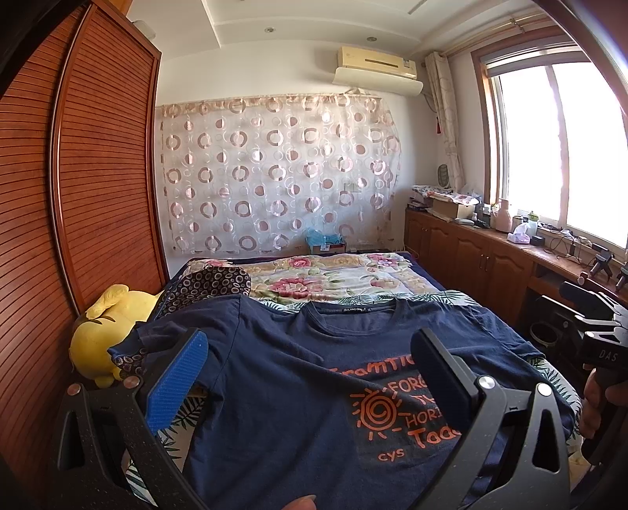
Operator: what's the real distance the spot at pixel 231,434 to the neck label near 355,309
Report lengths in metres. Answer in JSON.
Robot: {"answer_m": 0.338}
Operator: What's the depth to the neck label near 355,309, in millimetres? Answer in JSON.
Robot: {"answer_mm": 482}
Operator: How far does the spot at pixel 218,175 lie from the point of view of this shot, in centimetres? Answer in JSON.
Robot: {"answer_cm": 186.7}
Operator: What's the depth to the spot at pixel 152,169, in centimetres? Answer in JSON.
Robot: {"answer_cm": 102.5}
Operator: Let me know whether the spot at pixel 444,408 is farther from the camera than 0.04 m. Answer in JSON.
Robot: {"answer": true}
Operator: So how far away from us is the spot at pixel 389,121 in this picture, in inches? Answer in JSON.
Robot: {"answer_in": 74.2}
